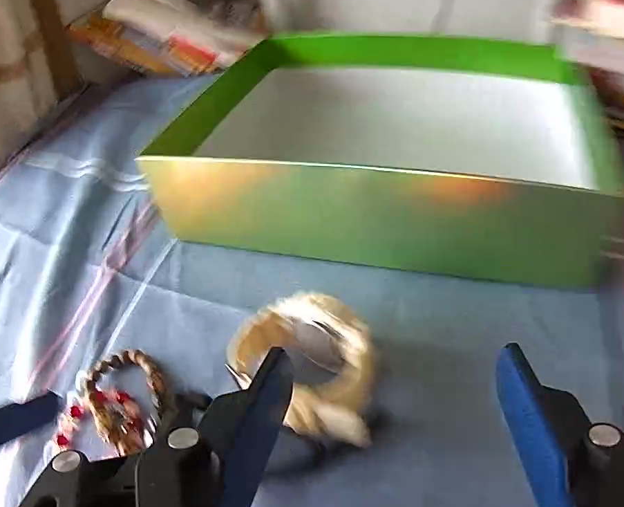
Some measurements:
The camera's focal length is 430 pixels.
Operator: As seen in the photo, which lies farther from the camera: the spot at column 253, row 409 or the white watch near column 308, row 367?
Robot: the white watch near column 308, row 367
Operator: Determine whether the spot at column 442, row 111 or the spot at column 183, row 255 is closer to the camera.
Robot: the spot at column 183, row 255
Operator: Tell me how far into the scene the spot at column 537, row 125 sits, measured from the camera.
Robot: around 31.6 cm
Operator: How far apart, point to point, are the white watch near column 308, row 367 and the spot at column 367, row 499?
Robot: around 7.2 cm
